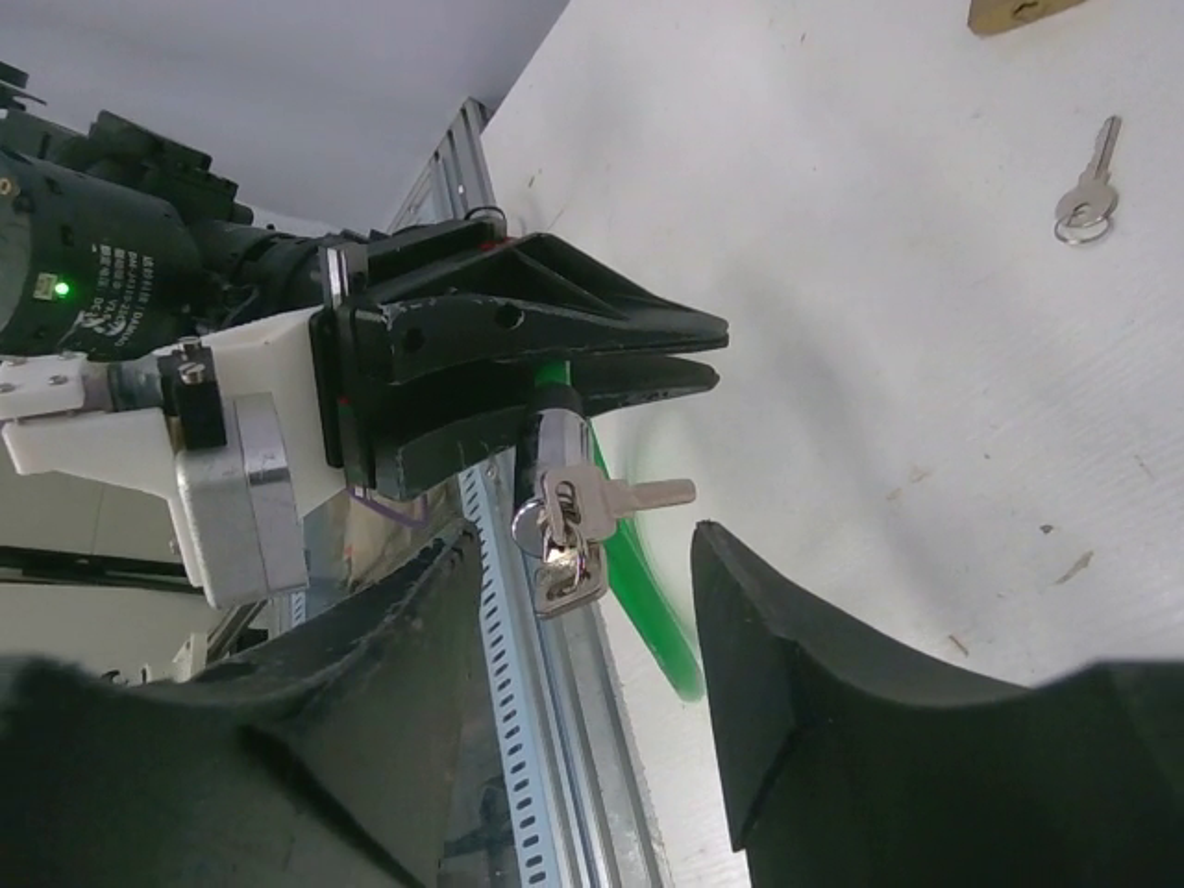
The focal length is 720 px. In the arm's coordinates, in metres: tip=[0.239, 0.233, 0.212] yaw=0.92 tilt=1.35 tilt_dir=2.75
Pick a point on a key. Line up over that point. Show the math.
Key: at (1092, 202)
Spot straight below the gripper: (981, 615)
Offset right in the image ≈ 0.069 m
Offset up in the image ≈ 0.147 m
Image right, in the arm's axes = (cos(yaw), sin(yaw)) = (cos(0.92), sin(0.92)) = (0.606, 0.796)
Image up, in the arm's axes = (-sin(yaw), cos(yaw)) = (-0.796, 0.606)
Move = offset right × image right + offset up × image up = 0.069 × (0.606, 0.796) + 0.147 × (-0.796, 0.606) = (-0.075, 0.144) m
Goal = tip + move = (0.239, 0.233) + (-0.075, 0.144) = (0.164, 0.377) m
Distance to move = √((-0.075)² + 0.144²) = 0.162 m
Lined up already (within 0.02 m)? 0.162 ≥ 0.02, so no
